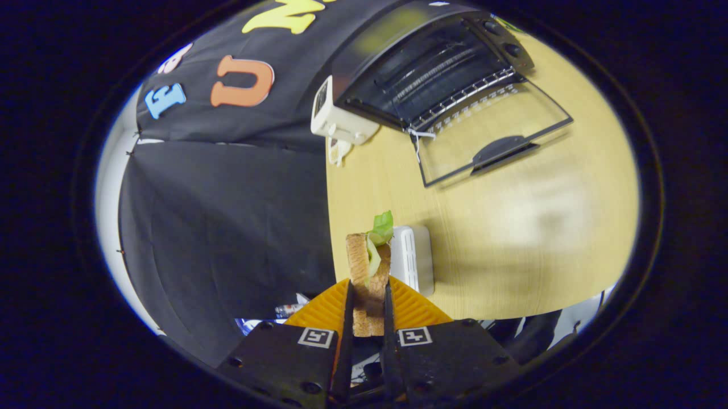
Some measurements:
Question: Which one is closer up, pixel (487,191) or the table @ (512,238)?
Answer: That would be the table @ (512,238).

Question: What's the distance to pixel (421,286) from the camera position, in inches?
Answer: Pixel (421,286) sits about 9.3 in away.

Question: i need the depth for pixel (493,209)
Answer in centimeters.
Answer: Roughly 22.5 cm from the viewpoint.

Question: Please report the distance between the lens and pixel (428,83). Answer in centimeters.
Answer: Close to 27.6 cm.

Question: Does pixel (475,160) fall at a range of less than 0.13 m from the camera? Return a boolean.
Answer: false

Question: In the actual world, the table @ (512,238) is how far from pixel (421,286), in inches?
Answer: ~6.0 in

